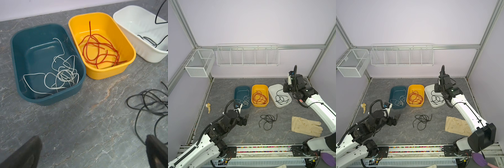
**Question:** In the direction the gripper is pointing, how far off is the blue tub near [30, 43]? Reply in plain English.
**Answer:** It's 31.6 cm.

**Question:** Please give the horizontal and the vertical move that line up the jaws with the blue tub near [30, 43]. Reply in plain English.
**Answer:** 20.3 cm to the left and 3.7 cm up, then it's aligned.

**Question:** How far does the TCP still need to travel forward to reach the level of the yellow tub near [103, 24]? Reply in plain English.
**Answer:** Estimated 41.5 cm.

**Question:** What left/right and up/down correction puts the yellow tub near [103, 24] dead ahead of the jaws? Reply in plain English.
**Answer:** 5.4 cm to the right and 9.3 cm up in the tool frame.

